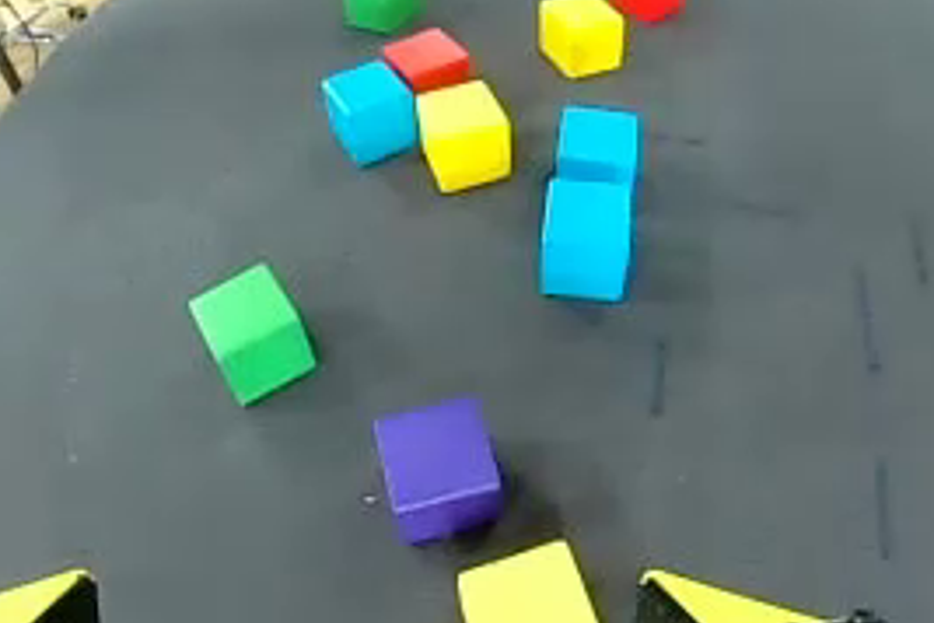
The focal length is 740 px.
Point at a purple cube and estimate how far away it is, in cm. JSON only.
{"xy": [442, 463], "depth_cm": 19.9}
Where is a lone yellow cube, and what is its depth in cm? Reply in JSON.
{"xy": [529, 617], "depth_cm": 17.0}
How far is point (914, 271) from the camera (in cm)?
24.7
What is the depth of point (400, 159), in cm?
31.7
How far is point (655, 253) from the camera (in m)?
0.270
